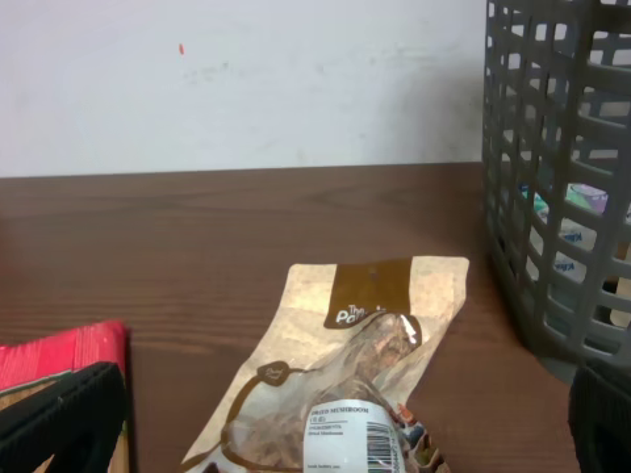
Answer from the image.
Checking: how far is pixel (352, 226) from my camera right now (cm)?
Approximately 47.9cm

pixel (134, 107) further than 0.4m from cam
Yes

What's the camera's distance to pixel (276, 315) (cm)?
Approximately 35.6cm

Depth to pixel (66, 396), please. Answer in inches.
Approximately 3.2in

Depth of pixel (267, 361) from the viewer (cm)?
Approximately 31.3cm

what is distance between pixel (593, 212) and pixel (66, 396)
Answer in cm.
Approximately 22.4cm

